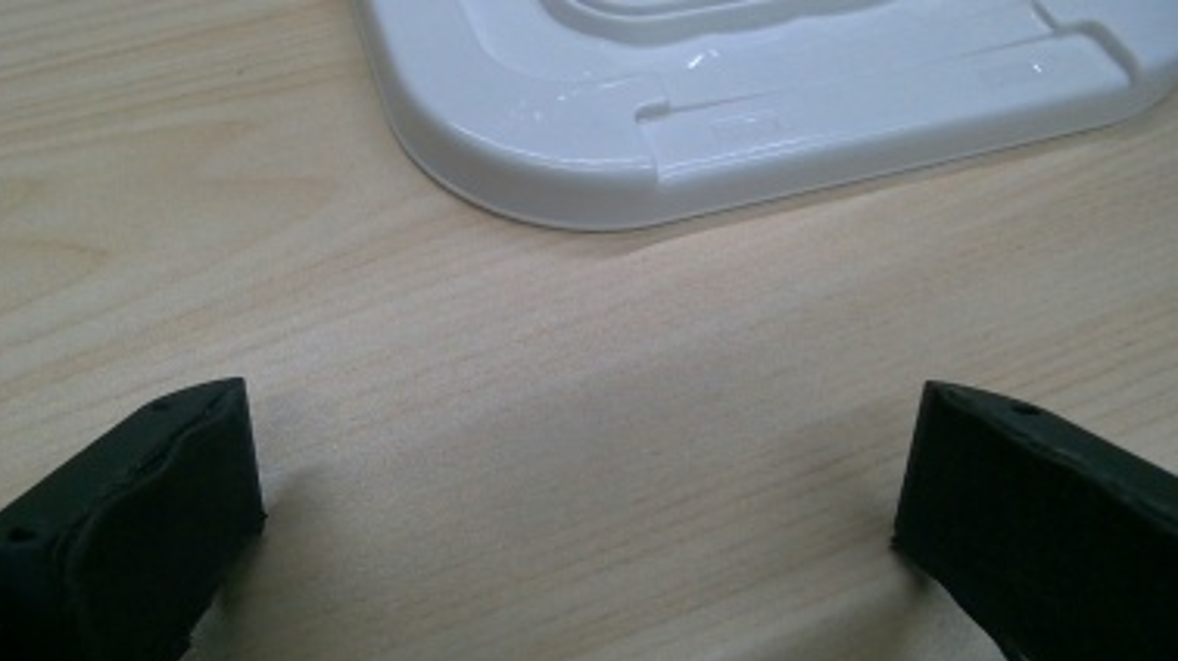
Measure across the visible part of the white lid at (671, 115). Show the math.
True size ≈ 14.2 cm
Opposite edges: (391, 115), (1132, 115)
Apparent size = 1132 - 391 = 741 px
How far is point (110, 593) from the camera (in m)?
0.06
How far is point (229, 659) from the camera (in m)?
0.09
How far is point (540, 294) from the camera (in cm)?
11.5
